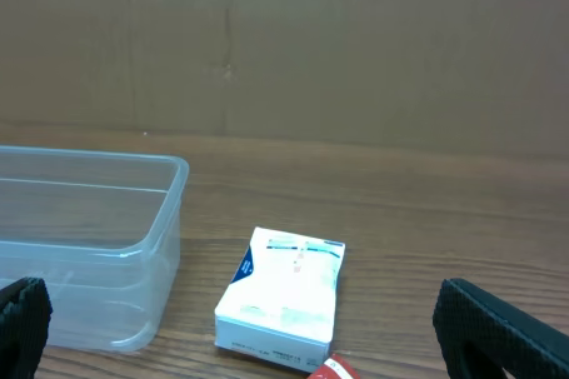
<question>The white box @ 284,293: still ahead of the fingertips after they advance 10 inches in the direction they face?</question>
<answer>No.</answer>
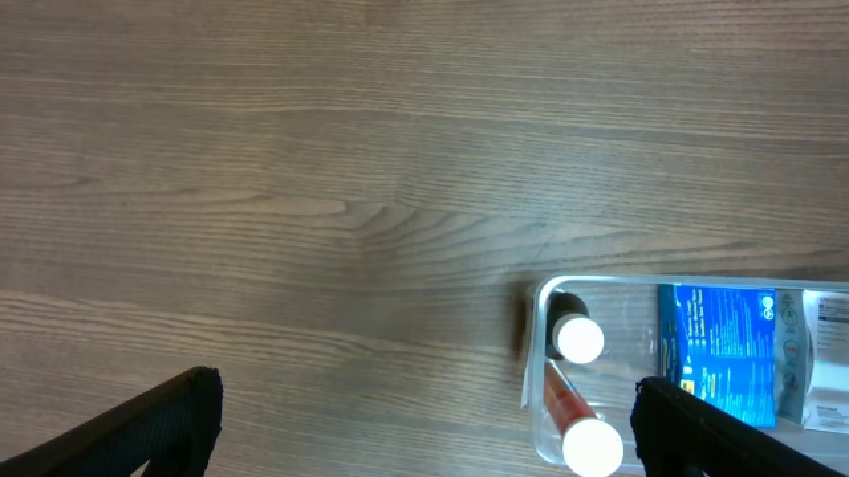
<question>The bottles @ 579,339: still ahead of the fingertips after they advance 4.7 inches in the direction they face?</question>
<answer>Yes.</answer>
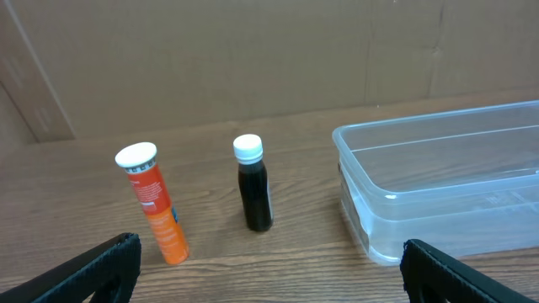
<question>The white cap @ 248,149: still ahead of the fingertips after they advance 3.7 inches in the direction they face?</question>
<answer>Yes.</answer>
